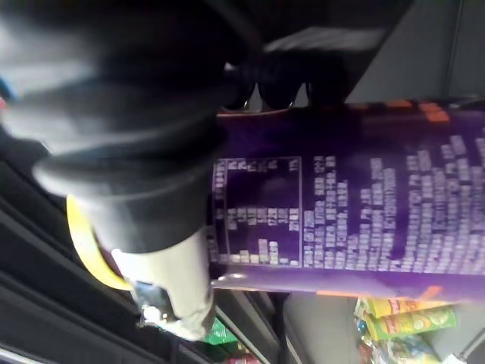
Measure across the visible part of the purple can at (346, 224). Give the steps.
Real span ≈ 6.7 cm
Opposite edges: (346, 107), (346, 294)
Apparent span = 294 - 107 = 187 px
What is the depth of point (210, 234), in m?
0.082
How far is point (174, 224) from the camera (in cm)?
6.1
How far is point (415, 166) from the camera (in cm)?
6.9
